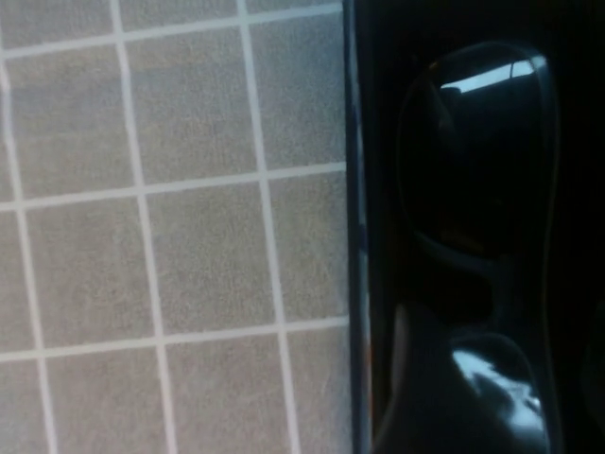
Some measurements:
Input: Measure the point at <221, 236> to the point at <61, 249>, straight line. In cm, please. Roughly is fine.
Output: 5cm
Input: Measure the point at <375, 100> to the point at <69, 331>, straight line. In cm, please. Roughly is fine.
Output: 12cm
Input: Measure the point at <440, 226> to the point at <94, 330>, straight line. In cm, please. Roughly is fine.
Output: 11cm
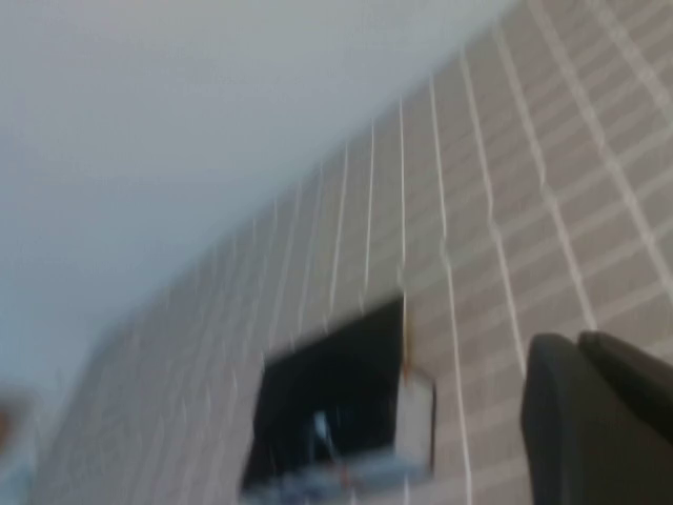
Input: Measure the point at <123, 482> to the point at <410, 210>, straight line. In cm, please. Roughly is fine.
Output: 44cm
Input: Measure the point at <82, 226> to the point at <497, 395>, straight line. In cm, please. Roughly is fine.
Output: 72cm
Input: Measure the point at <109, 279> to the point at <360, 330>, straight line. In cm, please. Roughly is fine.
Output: 63cm
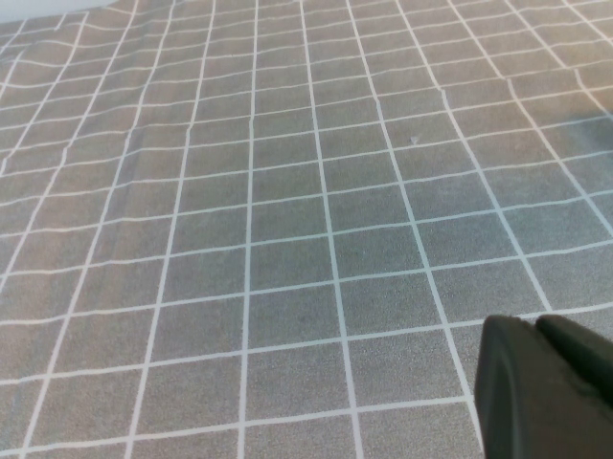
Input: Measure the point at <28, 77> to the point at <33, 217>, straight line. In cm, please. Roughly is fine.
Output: 24cm
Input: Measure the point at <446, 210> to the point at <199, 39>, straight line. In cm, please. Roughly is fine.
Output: 36cm
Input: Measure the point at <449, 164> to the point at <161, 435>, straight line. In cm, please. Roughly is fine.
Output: 25cm
